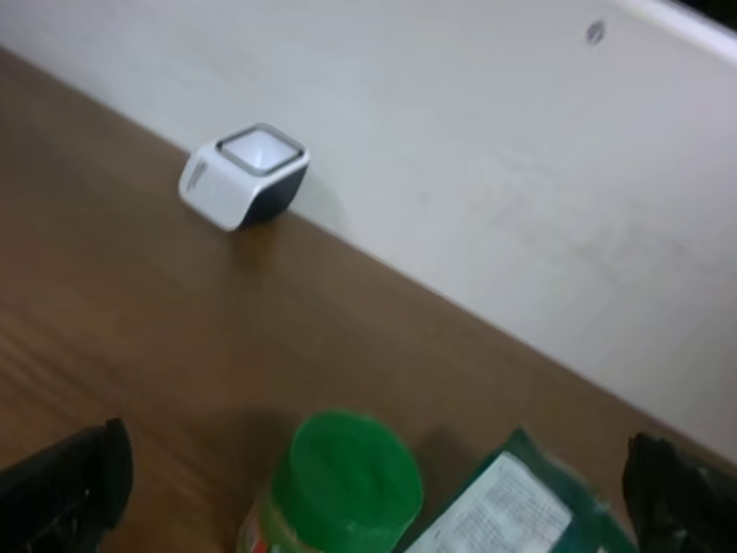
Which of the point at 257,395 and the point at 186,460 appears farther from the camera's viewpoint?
the point at 257,395

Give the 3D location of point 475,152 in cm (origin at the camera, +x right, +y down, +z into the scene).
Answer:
(12.4, -14.3, 57.7)

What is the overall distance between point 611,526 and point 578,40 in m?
0.45

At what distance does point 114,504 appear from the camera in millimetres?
90

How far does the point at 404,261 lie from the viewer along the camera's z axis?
0.65 metres

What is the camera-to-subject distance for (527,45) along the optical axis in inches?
20.60

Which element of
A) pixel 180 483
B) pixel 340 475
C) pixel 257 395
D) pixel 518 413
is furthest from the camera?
pixel 518 413

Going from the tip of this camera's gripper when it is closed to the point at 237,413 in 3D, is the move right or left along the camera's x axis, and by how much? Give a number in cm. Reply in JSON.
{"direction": "left", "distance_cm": 8.6}

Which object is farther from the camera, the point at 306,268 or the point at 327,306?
the point at 306,268

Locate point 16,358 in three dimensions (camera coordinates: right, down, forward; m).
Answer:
(-0.209, 0.049, 0.291)

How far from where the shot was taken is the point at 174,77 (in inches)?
25.39

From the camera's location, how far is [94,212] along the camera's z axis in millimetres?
452

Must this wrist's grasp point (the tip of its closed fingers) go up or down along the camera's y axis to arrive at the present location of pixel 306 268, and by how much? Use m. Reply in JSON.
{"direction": "up", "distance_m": 0.044}

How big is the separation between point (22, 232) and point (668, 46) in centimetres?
61.0

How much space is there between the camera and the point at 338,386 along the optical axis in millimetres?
398

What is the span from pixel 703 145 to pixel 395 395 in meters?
0.41

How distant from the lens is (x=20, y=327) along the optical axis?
0.31 m

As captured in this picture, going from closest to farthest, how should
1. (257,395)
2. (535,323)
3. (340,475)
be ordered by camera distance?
(340,475) → (257,395) → (535,323)

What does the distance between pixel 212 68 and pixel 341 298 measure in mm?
350

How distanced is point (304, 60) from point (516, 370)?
439 mm

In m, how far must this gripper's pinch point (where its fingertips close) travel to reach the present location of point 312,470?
0.13

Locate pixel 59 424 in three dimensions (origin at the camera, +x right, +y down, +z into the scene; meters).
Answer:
(-0.169, 0.081, 0.269)

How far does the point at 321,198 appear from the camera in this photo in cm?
64.8

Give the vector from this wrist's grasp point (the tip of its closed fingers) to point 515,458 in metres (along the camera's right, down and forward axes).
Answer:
(0.092, 0.078, 0.214)

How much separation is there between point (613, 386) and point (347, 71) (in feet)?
1.67

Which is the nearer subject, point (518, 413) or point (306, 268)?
point (518, 413)

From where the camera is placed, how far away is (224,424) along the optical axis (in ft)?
1.04
